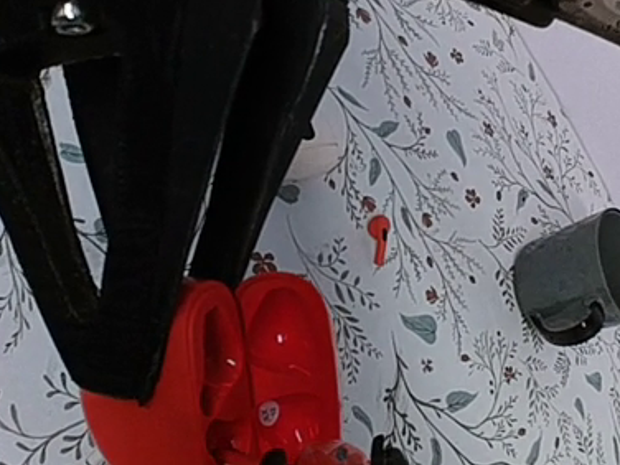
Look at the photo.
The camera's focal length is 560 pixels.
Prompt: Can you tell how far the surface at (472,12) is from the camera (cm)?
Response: 52.7

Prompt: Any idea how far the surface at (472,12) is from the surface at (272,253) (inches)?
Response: 14.3

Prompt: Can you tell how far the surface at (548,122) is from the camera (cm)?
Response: 54.4

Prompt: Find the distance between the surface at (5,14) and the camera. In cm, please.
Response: 7.4

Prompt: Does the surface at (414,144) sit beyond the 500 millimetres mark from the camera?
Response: No

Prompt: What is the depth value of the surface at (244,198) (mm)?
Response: 108

